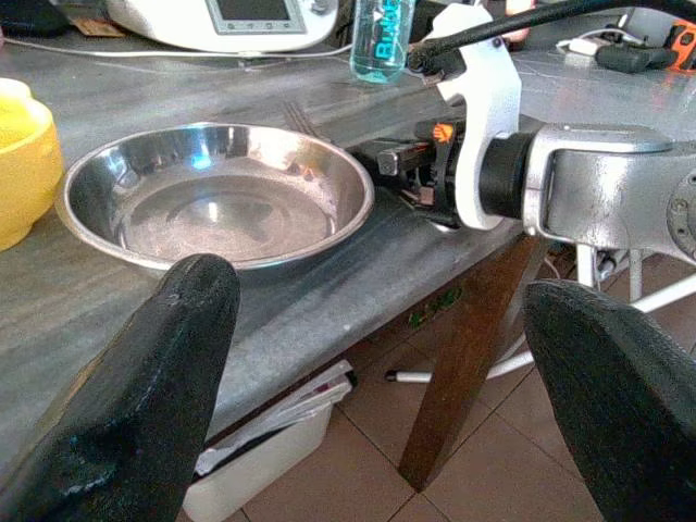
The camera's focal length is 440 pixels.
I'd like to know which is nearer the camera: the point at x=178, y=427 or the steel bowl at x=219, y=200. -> That would be the point at x=178, y=427.
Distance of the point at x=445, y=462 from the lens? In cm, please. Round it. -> Close to 90 cm.
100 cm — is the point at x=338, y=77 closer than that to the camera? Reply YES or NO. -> YES.
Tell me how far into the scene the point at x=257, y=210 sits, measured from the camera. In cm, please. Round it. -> It's about 27 cm away.
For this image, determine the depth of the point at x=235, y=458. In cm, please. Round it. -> The depth is 64 cm.
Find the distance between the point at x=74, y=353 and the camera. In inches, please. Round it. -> I'd say 7 in.
